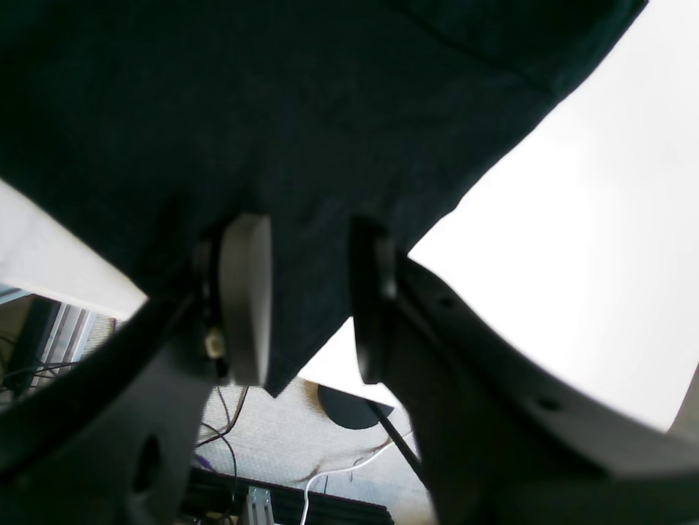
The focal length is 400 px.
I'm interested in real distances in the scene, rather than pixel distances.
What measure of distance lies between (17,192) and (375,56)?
159 millimetres

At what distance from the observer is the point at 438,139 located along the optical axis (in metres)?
0.192

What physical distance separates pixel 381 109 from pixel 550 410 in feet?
0.505

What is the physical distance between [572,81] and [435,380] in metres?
0.198

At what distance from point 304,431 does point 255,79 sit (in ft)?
3.178

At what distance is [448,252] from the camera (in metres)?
0.205

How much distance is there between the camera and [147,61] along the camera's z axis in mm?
151

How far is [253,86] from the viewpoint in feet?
0.539

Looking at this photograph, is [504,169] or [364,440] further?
[364,440]

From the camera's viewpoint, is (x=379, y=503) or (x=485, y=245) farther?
(x=379, y=503)

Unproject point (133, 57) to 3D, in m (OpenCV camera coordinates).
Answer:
(-0.086, -0.081, 0.149)

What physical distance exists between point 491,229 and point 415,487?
110.4 cm

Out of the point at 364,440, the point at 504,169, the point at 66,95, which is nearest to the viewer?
the point at 66,95

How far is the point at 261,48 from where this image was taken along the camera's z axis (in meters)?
0.163

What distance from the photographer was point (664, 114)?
0.761 ft

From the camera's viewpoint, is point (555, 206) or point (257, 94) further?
point (555, 206)

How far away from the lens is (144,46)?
150mm

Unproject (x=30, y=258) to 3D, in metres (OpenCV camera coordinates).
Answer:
(-0.129, -0.002, 0.148)

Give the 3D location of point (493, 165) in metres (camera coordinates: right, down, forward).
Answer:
(0.069, -0.047, 0.203)

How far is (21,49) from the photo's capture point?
0.447 ft

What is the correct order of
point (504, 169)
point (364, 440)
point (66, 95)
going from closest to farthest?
point (66, 95) → point (504, 169) → point (364, 440)

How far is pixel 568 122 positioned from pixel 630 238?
76 millimetres

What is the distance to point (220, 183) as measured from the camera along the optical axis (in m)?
0.165
